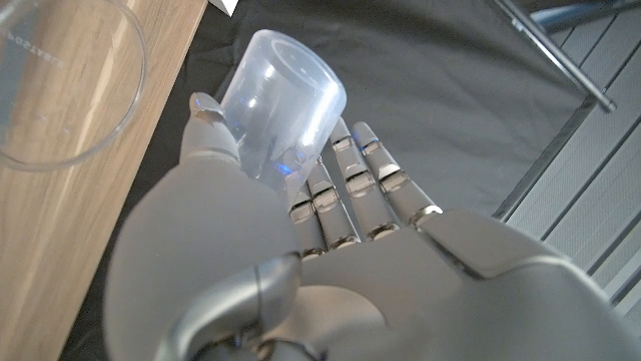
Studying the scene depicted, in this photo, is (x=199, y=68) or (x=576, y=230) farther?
(x=576, y=230)

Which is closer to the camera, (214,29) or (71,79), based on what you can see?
(71,79)

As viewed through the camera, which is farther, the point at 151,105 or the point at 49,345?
the point at 49,345

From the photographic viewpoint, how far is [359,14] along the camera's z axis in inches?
17.59

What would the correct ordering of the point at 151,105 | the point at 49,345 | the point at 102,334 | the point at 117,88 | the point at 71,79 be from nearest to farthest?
the point at 71,79, the point at 117,88, the point at 151,105, the point at 49,345, the point at 102,334

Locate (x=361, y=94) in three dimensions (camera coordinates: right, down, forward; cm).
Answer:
(9.9, -18.5, 48.9)

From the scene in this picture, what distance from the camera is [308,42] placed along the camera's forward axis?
455 millimetres

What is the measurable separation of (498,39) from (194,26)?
0.632 meters

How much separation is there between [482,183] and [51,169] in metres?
0.812

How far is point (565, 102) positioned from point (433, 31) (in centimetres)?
38.1

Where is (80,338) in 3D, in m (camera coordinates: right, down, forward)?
(-0.598, 0.355, 0.567)

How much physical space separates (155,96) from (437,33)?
0.576 meters

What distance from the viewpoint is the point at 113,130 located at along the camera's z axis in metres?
0.351

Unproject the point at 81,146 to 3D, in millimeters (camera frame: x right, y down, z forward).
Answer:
(-323, -50, 307)

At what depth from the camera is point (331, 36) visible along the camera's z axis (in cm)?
45.6

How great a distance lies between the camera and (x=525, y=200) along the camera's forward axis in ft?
1.998

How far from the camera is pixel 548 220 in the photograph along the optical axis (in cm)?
62.9

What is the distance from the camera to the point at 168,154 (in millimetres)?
476

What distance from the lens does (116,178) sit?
42.1cm

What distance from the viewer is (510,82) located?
1.691ft

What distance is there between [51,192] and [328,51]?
0.488 m

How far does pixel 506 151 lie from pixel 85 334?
3.745 feet

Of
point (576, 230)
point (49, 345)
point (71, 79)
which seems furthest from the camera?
point (576, 230)
